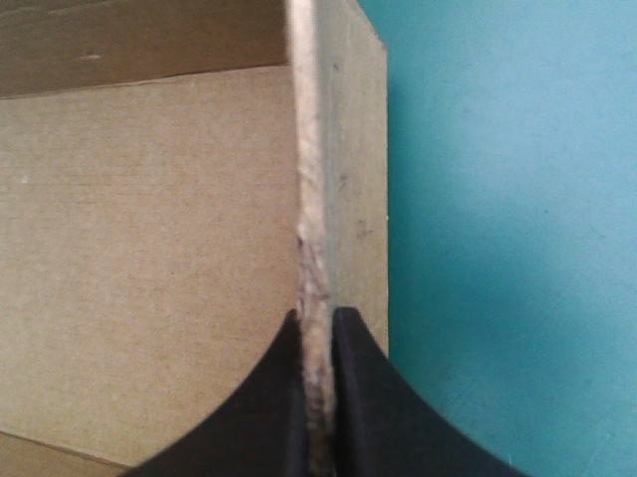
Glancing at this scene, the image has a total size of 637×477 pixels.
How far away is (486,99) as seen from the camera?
0.185 metres

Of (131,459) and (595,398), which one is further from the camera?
(131,459)

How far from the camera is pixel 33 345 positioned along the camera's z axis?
25.8 centimetres

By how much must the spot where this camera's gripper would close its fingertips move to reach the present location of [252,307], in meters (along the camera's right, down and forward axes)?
(-0.029, 0.007, 0.086)

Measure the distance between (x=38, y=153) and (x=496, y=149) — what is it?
212 millimetres

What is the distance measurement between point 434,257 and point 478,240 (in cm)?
1.8

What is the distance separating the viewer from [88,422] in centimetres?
24.8

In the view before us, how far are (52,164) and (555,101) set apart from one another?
0.224 metres

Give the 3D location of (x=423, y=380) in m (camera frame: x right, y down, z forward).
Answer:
(0.042, 0.065, 0.194)

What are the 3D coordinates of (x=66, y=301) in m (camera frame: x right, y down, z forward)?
(-0.125, 0.043, 0.246)

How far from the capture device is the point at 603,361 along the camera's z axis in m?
0.173

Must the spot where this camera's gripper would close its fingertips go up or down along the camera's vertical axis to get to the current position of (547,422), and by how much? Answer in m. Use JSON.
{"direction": "down", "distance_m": 0.043}

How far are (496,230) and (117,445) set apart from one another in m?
0.204

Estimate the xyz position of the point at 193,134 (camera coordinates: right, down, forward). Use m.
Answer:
(-0.053, -0.034, 0.209)

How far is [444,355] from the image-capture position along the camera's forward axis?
19.1 centimetres

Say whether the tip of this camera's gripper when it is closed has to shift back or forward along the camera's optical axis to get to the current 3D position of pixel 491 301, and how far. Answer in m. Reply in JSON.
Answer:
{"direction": "forward", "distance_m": 0.063}

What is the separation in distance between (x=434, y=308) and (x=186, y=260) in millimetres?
108

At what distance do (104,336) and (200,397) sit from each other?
0.192 feet

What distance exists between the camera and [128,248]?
0.229 m

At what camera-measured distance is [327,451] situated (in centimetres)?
9.5

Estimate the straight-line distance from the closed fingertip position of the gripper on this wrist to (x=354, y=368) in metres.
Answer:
0.033

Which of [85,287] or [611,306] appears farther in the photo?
[85,287]

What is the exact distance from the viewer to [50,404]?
0.257 metres

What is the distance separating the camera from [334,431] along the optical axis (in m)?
0.095
